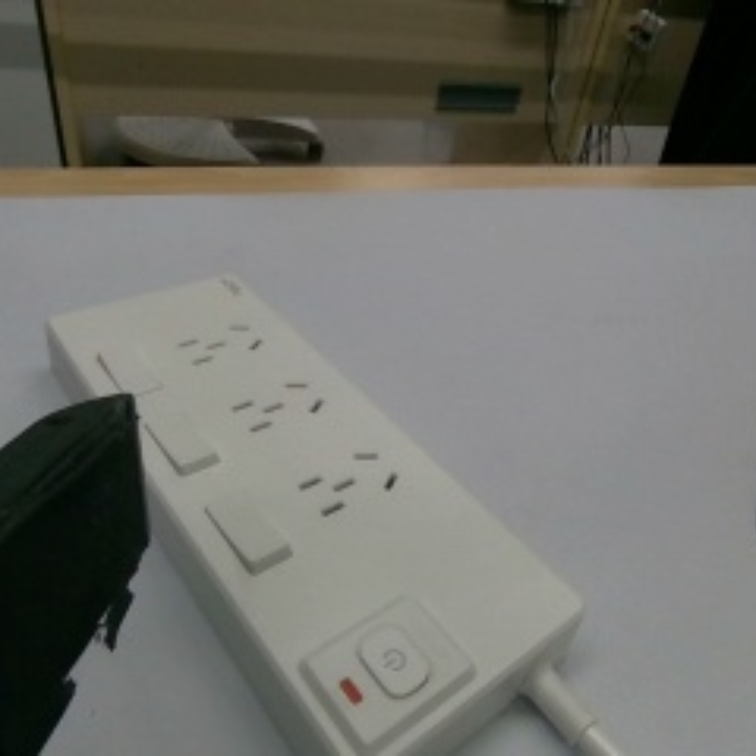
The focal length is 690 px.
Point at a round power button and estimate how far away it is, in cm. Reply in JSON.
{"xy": [389, 659], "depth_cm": 17.7}
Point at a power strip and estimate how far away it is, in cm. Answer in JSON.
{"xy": [297, 505], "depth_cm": 21.6}
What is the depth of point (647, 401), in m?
0.326
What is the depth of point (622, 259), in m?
0.444
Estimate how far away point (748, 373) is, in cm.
35.7
